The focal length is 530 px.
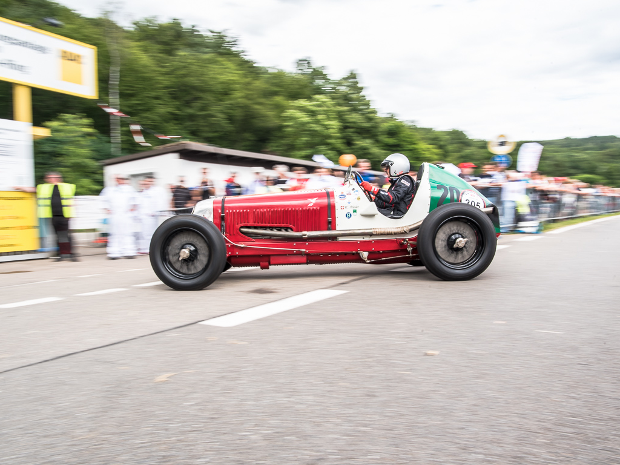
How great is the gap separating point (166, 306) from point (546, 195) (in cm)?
1578

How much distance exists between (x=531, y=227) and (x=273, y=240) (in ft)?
34.5

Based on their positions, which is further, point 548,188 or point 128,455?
point 548,188

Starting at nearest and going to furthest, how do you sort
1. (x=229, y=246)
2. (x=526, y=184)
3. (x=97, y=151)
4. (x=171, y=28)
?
1. (x=229, y=246)
2. (x=526, y=184)
3. (x=97, y=151)
4. (x=171, y=28)

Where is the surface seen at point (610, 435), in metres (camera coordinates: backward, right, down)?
(-2.24, 1.24, 0.84)

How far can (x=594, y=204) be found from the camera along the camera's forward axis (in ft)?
95.4

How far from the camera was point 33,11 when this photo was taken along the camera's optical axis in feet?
93.4

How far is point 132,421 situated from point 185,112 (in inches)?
1382

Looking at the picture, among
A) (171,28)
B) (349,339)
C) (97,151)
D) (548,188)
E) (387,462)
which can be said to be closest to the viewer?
(387,462)

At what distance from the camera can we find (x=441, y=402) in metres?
2.59

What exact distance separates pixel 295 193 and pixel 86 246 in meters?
10.6

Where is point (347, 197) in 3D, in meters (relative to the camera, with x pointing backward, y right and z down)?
(-6.64, 0.47, -0.44)

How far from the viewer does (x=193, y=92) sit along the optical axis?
36.1 metres

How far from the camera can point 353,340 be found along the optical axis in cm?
369

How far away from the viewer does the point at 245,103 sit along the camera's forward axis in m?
38.1

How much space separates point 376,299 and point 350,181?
79.3 inches

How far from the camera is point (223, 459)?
2.05 metres

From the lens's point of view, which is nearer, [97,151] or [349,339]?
[349,339]

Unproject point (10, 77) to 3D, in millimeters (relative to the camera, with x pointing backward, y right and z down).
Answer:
(-11956, -6757, -3491)

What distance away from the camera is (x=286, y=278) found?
7031 mm

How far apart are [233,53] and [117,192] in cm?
3730

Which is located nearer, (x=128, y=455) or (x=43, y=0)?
(x=128, y=455)

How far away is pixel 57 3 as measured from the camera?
3041 centimetres
